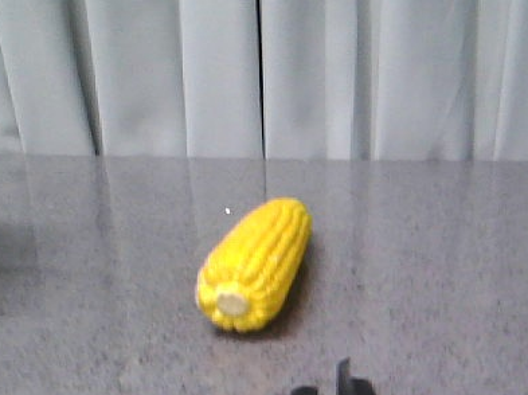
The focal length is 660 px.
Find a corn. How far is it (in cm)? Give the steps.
Location: (249, 272)
Edges: (219, 244), (292, 280)
Apparent span = sqrt((292 - 219)^2 + (280 - 244)^2) = 81 px
Actual span: about 4.8 cm
Distance = focal length * actual span / apparent span = 660 * 4.8 / 81 = 39.1 cm
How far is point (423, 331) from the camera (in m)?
0.383
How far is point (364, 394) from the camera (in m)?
0.107
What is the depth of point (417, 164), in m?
0.750
